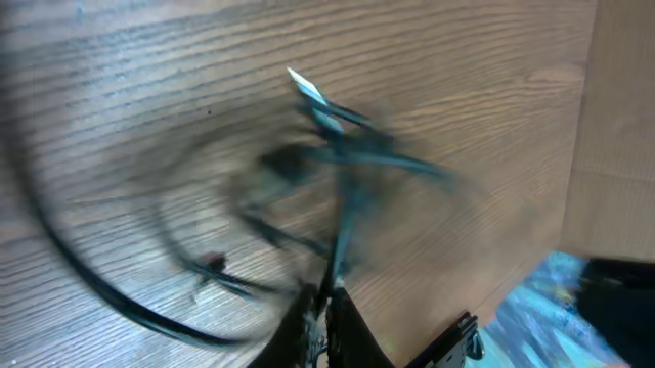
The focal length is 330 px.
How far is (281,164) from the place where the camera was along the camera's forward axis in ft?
0.915

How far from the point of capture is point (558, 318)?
34.79 inches

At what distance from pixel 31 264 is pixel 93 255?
3.0 cm

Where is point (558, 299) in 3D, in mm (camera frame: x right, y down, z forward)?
(607, 302, 869)

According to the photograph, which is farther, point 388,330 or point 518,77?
point 518,77

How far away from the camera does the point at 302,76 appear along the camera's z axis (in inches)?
10.74

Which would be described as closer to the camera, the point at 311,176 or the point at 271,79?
the point at 271,79

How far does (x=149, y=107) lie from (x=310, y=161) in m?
0.134

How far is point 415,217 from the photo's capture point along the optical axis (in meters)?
0.411

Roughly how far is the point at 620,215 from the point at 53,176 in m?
0.927

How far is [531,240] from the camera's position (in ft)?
2.227

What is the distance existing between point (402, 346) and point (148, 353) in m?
0.336

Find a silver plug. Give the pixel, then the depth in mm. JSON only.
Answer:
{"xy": [305, 86], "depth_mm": 276}

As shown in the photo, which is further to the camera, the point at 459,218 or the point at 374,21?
the point at 459,218

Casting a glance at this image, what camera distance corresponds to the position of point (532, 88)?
53.1 centimetres

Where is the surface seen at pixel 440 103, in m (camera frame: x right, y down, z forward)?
(0.133, -0.096, 0.392)

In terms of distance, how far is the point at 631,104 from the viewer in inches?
24.60

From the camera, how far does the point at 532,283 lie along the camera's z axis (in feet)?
3.000
